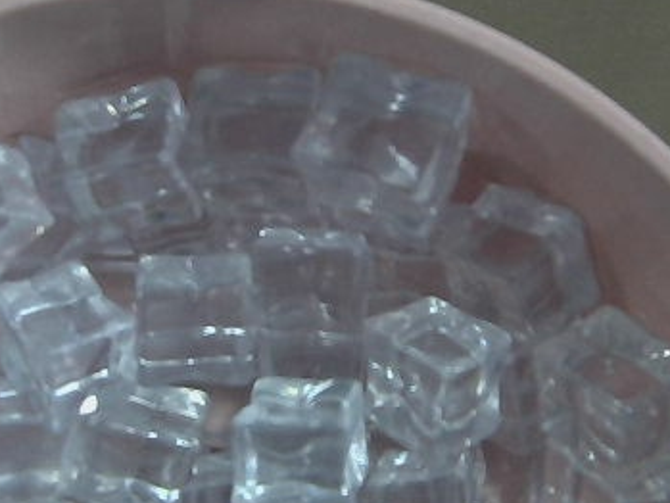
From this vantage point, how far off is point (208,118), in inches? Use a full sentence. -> Point (208,118) is at a depth of 6.3 in.
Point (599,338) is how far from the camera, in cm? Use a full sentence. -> The depth of point (599,338) is 17.0 cm.
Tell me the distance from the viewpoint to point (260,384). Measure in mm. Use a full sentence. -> The distance between the lens and point (260,384) is 181 mm.
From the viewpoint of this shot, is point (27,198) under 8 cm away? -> No.
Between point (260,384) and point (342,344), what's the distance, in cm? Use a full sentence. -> The distance separating point (260,384) and point (342,344) is roughly 1.9 cm.
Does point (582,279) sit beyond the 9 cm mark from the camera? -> Yes.
